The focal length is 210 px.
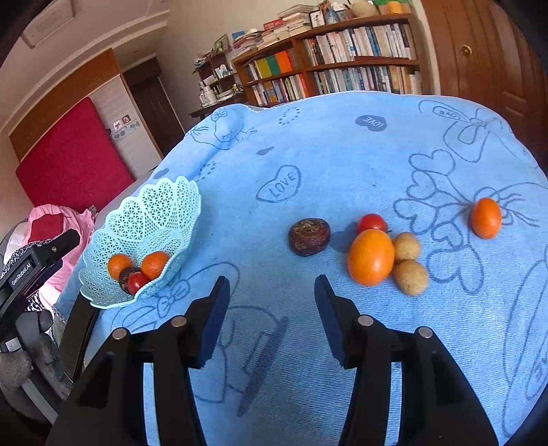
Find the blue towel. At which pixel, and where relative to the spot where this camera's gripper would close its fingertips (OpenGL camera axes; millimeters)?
(343, 154), offset (103, 141, -157)

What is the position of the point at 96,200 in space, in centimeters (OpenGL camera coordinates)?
(-263.7, 39.1, -232.7)

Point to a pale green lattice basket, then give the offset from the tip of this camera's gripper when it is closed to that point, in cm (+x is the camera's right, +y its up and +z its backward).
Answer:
[161, 202], offset (-18.0, 7.4, -17.8)

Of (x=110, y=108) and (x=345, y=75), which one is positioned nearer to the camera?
(x=345, y=75)

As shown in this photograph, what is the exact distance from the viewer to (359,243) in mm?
149

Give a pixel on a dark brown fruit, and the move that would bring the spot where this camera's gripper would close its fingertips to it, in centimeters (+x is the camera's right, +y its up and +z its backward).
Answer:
[309, 237], offset (3.1, 2.7, -5.3)

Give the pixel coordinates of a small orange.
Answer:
(485, 217)

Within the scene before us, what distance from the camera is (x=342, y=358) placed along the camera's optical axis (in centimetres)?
6.5

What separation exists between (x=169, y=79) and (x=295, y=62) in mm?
3991

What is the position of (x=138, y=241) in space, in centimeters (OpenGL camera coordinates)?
(-21.5, -2.4, -29.2)

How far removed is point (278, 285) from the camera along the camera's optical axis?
0.18 meters

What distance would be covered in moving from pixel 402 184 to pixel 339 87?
128.6 centimetres

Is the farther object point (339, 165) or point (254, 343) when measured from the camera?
point (339, 165)

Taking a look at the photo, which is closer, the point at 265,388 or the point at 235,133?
the point at 265,388

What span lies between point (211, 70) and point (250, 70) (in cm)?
94.8

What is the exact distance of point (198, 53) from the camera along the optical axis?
1972 millimetres

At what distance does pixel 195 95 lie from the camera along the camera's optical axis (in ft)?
10.23

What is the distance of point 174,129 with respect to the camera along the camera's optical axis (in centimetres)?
470.4

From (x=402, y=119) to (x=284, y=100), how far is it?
1.54 meters

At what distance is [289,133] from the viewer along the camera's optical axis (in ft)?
1.30

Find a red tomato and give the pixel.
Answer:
(372,222)

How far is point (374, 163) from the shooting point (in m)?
0.25
